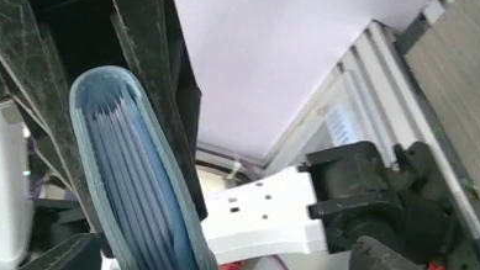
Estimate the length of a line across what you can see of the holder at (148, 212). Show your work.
True span ≈ 2.3 cm
Edges: (116, 258), (200, 225)
Span in the image = √((200 - 116)² + (258 - 225)²) = 90 px
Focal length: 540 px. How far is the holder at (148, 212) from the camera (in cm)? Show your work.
Distance from the camera = focal length × true span / span in the image = 540 × 2.3 / 90 = 13.8 cm
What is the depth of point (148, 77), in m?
0.16
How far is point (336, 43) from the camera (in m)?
0.72
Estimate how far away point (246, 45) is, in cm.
70.2
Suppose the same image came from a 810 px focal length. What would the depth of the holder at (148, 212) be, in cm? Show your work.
Distance from the camera = focal length × true span / span in the image = 810 × 2.3 / 90 = 20.7 cm
